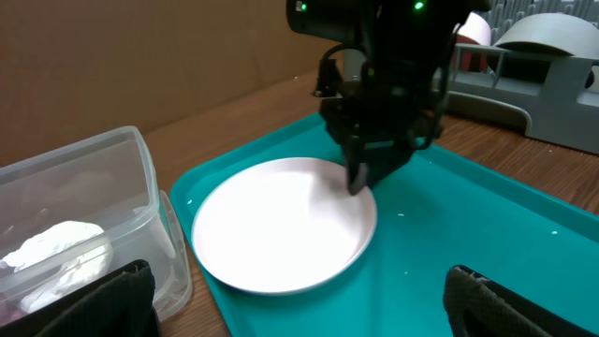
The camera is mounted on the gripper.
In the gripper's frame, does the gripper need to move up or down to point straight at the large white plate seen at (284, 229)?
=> down
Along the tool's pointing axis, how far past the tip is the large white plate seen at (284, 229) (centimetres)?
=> 18.6 centimetres
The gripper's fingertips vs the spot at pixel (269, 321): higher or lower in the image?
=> higher
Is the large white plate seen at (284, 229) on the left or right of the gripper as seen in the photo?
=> left
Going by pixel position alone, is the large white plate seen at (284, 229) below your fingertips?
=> no
